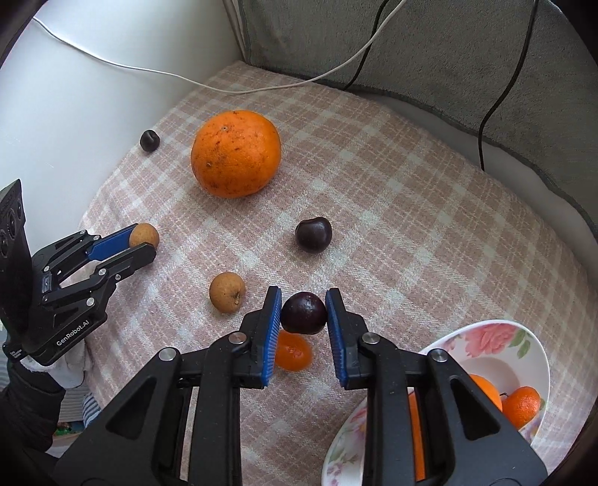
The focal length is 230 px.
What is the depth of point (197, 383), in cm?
6.4
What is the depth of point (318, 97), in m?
0.219
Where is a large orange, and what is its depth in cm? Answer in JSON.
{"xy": [235, 152], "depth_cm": 14.3}
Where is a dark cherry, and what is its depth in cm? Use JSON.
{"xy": [312, 233], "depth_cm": 14.7}
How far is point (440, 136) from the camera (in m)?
0.186
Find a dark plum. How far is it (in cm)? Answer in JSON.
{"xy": [304, 314], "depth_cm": 10.7}
